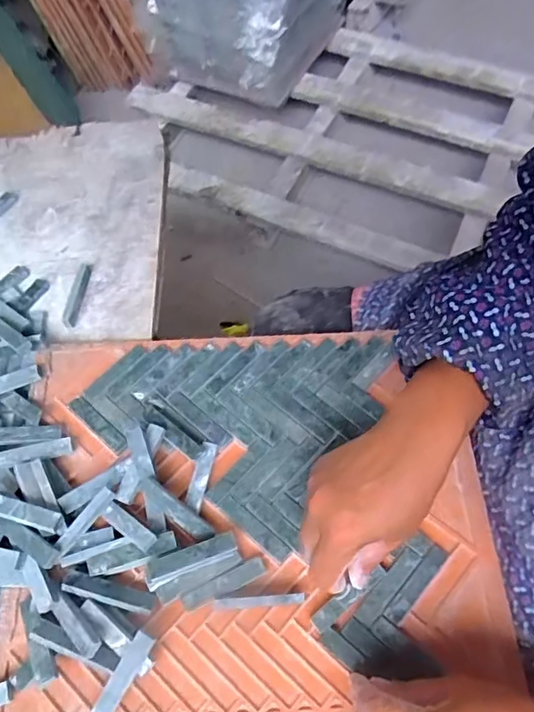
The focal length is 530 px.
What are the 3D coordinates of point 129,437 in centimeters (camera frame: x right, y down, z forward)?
(-10.3, 6.4, 39.1)

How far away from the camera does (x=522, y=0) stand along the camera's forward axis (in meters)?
1.534

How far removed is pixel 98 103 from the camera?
1.581 metres

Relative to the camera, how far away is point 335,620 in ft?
1.129

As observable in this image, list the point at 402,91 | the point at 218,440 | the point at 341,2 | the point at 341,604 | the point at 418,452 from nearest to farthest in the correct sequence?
the point at 418,452, the point at 341,604, the point at 218,440, the point at 402,91, the point at 341,2

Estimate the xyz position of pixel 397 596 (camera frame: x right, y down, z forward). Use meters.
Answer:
(0.093, 0.172, 0.354)

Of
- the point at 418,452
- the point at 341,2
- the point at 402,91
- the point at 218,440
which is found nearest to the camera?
the point at 418,452

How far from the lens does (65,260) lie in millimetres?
522

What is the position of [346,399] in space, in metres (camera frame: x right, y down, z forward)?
(0.065, 0.039, 0.434)

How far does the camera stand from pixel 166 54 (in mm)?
1372

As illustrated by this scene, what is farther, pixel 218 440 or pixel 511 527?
pixel 218 440

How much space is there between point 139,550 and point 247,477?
96 mm

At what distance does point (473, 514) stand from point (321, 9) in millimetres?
1293

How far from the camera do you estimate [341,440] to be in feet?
1.367

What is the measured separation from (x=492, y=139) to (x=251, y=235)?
52.0 cm

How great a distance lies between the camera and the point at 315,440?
1.366ft

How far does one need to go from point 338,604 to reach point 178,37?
4.340 feet

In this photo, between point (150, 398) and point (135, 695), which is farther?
point (150, 398)

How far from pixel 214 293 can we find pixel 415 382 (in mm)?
785

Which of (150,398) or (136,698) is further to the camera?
(150,398)

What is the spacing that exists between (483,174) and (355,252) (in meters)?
0.311

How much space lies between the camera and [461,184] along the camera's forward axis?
1088 millimetres

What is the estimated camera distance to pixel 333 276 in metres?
1.040
